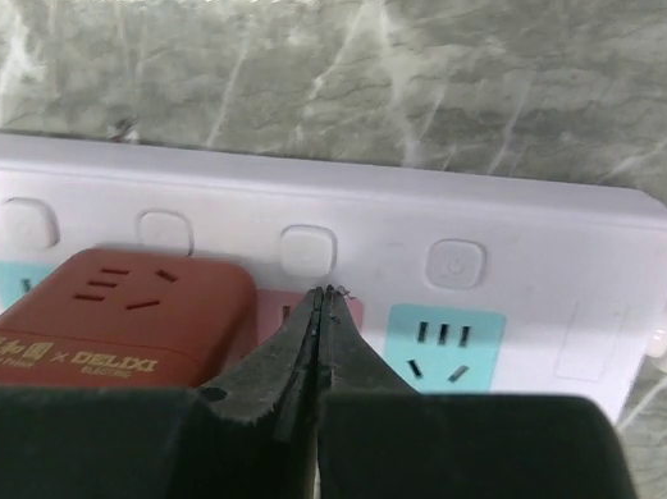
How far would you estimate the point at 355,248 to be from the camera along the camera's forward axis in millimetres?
147

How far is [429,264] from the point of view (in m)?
0.145

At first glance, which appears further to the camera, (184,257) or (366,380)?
(184,257)

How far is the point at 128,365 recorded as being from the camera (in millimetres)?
112

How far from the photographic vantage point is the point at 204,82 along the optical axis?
0.155 metres

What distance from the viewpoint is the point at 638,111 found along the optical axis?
144 mm

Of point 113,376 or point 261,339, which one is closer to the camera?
point 113,376

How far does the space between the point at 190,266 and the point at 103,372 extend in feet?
0.149

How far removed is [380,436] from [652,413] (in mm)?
208

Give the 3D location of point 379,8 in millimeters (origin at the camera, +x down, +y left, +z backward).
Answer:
(-68, -13, -140)

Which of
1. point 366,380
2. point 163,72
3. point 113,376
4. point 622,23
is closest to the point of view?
point 366,380

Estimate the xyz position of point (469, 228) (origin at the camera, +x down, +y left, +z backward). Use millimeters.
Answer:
(-6, -38, -140)

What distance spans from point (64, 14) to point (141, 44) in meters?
0.024

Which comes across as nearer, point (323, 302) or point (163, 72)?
point (323, 302)

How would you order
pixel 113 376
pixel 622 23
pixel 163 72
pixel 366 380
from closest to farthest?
pixel 366 380
pixel 113 376
pixel 622 23
pixel 163 72

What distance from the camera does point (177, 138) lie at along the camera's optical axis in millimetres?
165

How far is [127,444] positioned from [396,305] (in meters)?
0.124

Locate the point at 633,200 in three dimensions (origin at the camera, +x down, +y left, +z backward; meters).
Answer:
(-0.014, -0.088, -0.145)

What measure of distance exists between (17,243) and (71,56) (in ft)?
0.201

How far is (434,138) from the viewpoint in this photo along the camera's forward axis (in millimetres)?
155

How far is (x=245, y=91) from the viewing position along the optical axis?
155 millimetres

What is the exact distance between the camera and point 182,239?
6.01 inches
